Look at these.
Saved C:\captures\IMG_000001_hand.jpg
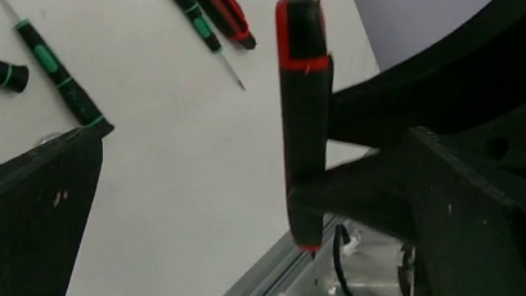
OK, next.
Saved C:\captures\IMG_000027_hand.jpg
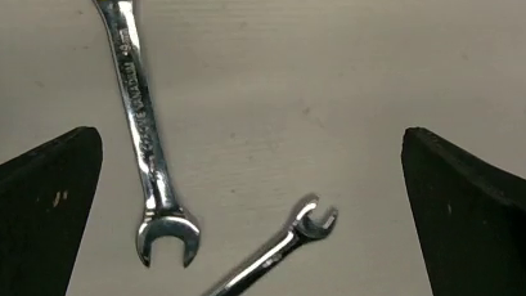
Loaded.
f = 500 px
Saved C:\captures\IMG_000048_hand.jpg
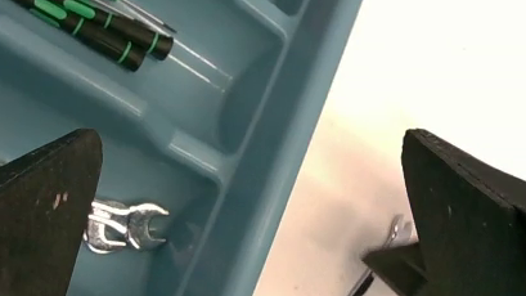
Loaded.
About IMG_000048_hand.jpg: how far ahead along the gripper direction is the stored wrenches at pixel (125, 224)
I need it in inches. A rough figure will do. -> The stored wrenches at pixel (125, 224) is 2 in ahead.
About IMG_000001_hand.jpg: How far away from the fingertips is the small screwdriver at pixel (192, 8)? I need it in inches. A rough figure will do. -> Looks like 13 in.
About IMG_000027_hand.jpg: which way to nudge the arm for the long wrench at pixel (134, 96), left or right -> Left, judging by the image.
